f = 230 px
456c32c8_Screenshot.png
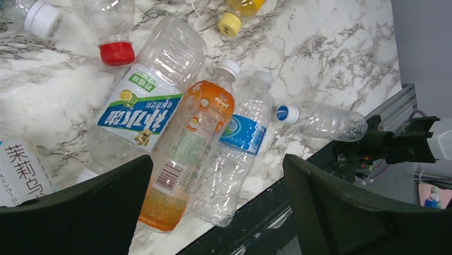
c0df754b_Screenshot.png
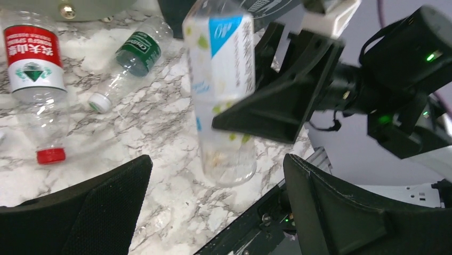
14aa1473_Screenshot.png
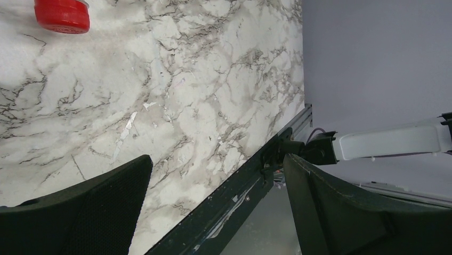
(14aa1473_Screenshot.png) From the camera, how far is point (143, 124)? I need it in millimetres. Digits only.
270
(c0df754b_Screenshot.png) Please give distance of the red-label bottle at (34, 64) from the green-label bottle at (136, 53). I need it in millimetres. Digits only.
147
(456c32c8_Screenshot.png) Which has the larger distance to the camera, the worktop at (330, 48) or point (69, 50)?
worktop at (330, 48)
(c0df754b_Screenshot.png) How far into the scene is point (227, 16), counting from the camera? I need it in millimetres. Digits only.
179
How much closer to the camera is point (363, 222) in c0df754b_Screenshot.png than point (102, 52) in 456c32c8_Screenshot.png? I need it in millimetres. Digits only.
162
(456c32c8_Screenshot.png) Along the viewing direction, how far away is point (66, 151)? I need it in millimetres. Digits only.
247
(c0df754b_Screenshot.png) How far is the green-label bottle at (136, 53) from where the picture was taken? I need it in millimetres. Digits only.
408
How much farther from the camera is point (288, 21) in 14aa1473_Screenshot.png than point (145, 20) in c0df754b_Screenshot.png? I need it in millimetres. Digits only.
112
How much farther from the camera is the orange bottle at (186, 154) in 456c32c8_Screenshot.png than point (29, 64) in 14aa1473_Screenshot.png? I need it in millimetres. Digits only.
78
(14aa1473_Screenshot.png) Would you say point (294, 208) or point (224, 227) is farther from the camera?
point (224, 227)
